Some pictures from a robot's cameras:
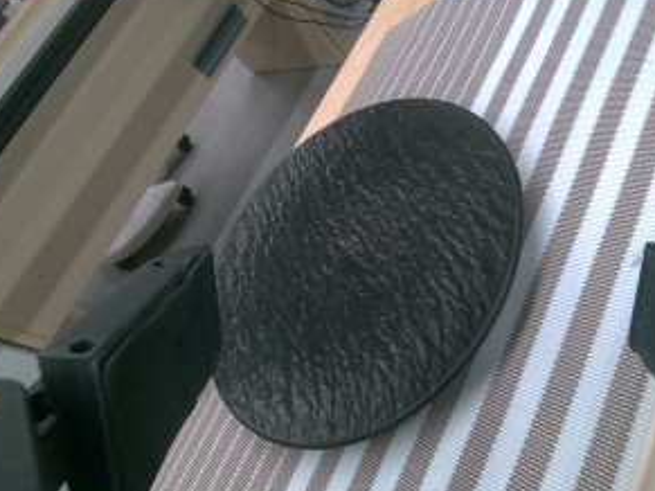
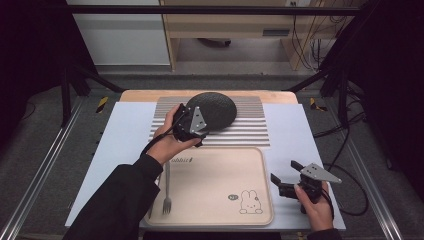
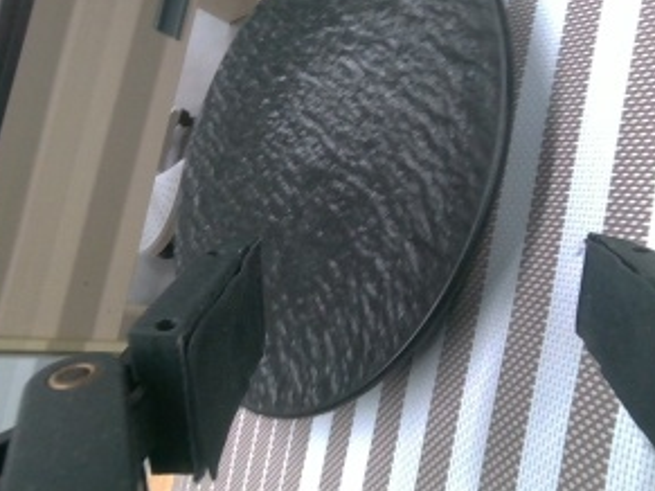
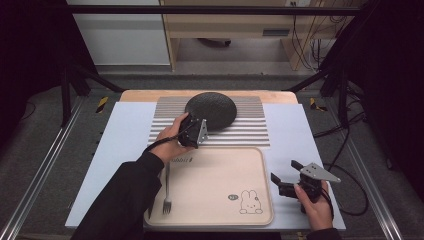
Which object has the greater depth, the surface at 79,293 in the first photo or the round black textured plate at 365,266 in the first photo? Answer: surface at 79,293 in the first photo
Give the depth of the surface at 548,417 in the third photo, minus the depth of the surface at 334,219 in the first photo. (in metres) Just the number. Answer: -0.177
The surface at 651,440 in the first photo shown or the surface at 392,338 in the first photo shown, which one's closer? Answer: surface at 651,440 in the first photo shown
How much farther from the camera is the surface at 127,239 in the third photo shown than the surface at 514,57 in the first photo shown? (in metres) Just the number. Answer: 0.980
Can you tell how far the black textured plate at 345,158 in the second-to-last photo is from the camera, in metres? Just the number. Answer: 0.201
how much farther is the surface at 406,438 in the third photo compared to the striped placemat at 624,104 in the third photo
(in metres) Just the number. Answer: 0.037
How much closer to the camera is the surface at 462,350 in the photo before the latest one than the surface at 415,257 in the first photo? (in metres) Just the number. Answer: 0.101
